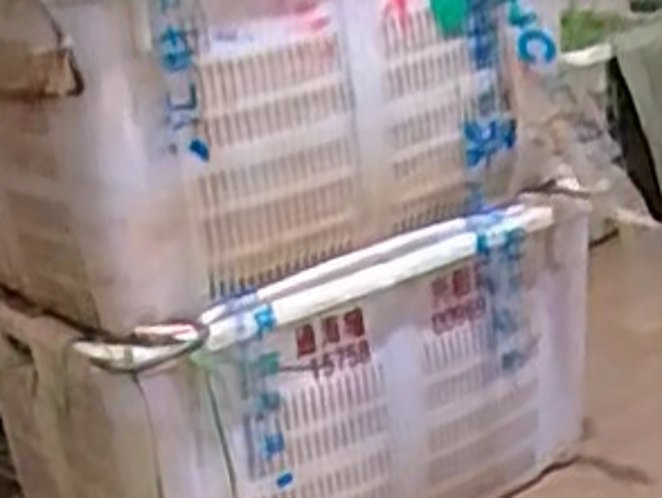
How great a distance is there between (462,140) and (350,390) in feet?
0.938

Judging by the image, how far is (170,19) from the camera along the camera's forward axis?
119.8 centimetres

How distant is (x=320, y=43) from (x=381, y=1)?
8.0 cm

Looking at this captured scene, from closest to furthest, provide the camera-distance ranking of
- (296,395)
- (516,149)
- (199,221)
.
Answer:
(199,221)
(296,395)
(516,149)

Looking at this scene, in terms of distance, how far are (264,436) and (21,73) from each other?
17.75 inches

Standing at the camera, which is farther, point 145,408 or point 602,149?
point 602,149

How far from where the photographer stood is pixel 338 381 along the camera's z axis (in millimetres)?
1420

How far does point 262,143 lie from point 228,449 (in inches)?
12.40

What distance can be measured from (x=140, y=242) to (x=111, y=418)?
0.216 metres

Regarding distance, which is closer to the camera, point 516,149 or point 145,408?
point 145,408

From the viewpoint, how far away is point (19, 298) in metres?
1.402

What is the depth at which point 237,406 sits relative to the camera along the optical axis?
133.8 centimetres

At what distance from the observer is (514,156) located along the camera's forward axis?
152.0 centimetres

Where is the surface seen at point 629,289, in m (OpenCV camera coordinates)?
(0.352, 0.048, 1.636)

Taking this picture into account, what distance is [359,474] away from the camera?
146.5 cm

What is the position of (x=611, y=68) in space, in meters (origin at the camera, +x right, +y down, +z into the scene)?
(0.466, -0.300, 2.309)

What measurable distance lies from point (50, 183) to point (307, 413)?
0.366m

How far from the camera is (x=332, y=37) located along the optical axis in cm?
128.6

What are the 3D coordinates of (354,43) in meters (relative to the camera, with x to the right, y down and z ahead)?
(0.022, -0.194, 1.303)

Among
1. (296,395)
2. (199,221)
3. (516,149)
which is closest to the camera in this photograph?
(199,221)

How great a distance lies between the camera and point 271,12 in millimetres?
1243

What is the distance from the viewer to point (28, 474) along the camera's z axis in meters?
1.578

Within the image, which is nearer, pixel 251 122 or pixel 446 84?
pixel 251 122
